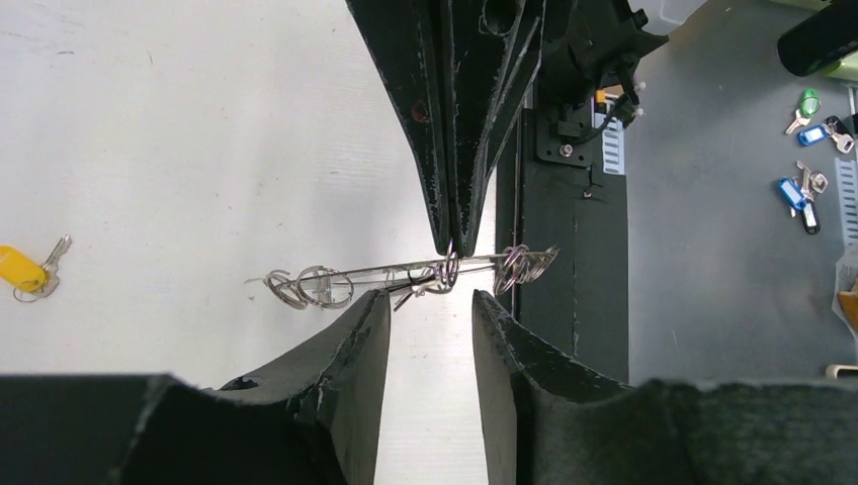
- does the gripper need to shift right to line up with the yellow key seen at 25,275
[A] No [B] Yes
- A
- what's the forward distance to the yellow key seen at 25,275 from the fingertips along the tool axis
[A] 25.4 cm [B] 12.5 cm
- B
